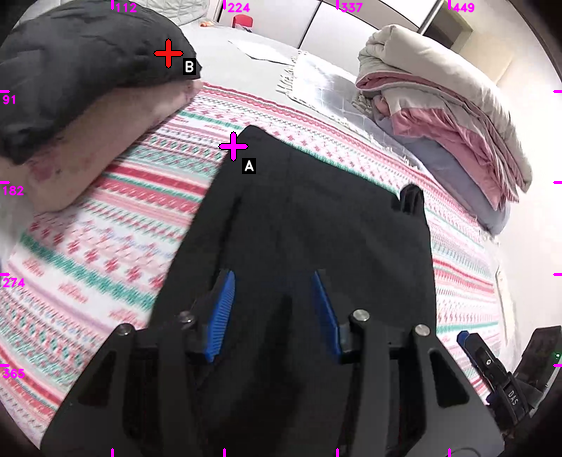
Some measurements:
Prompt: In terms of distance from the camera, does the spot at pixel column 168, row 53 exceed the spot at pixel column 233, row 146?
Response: no

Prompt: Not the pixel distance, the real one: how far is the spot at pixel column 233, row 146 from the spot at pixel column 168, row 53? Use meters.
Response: 0.165 metres

